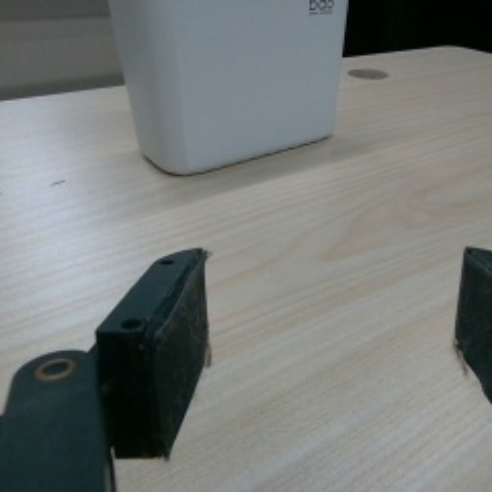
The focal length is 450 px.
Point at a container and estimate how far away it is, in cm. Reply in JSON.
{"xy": [232, 60], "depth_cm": 25.8}
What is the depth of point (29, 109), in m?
0.39
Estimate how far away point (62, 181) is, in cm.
27.5
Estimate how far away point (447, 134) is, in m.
0.36
